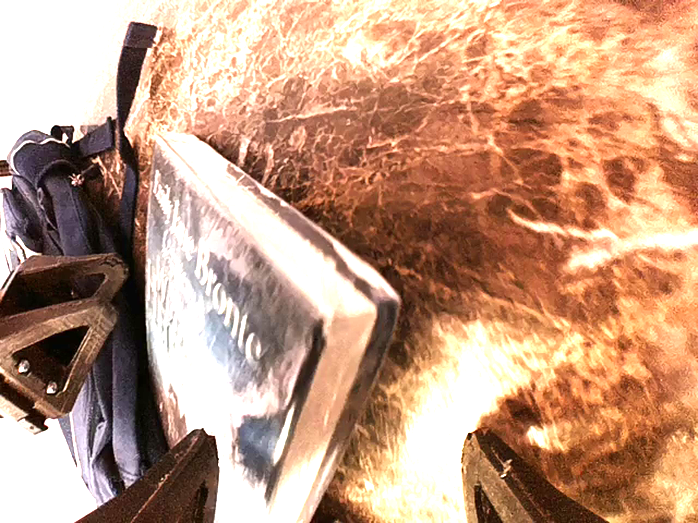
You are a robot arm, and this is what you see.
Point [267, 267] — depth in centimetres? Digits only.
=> 7.0
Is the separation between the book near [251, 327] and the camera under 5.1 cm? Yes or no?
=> no
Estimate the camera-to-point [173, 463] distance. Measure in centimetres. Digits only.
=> 7.3
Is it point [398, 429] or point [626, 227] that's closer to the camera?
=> point [626, 227]
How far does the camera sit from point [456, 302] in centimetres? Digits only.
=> 9.5
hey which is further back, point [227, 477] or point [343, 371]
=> point [227, 477]
